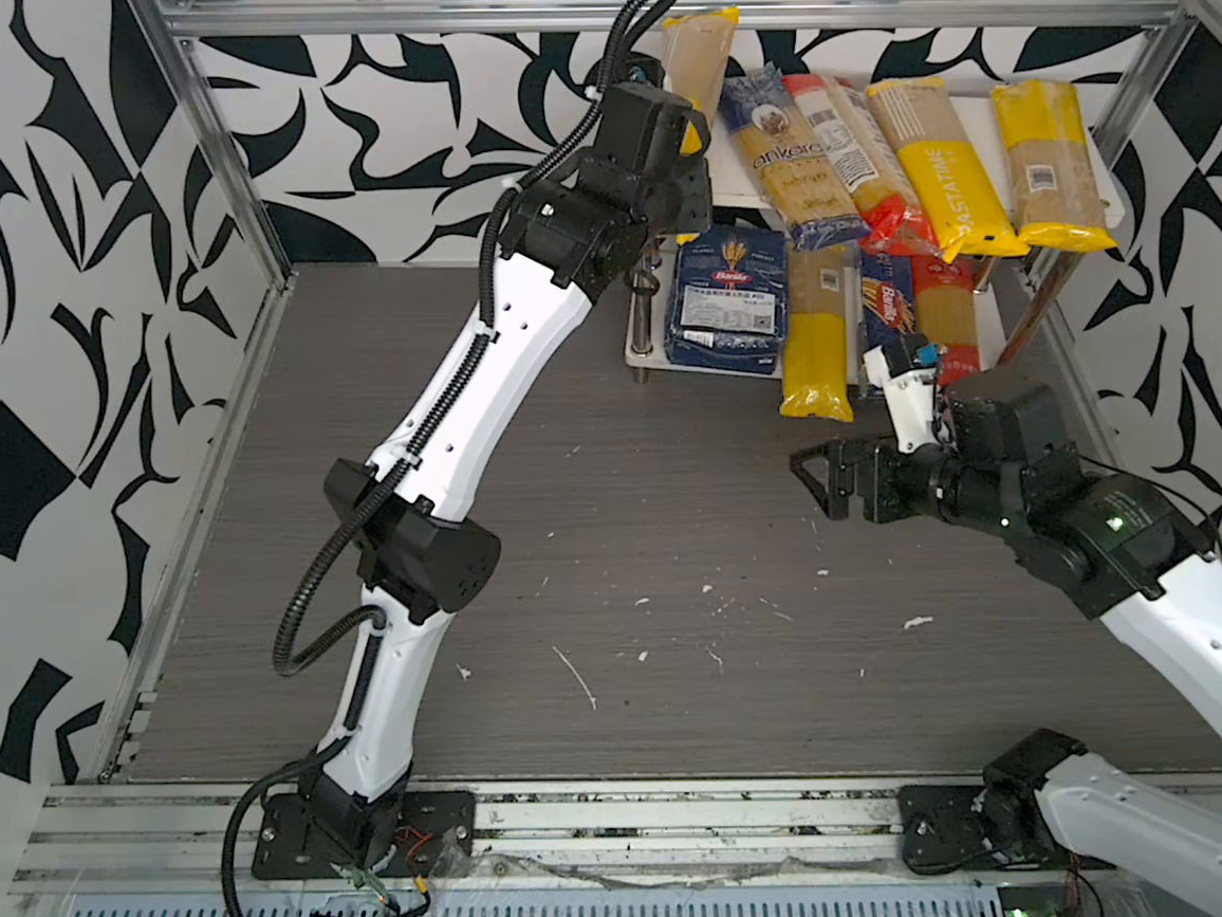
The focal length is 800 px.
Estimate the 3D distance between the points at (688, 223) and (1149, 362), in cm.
69.7
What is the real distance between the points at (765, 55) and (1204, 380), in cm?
64.5
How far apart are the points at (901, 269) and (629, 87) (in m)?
0.663
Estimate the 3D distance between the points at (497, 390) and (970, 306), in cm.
78.2
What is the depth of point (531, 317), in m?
0.534
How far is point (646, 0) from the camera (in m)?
0.535
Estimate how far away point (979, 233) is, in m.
0.745
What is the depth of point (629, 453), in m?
1.032
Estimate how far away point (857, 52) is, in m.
1.013
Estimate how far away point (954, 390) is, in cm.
55.2
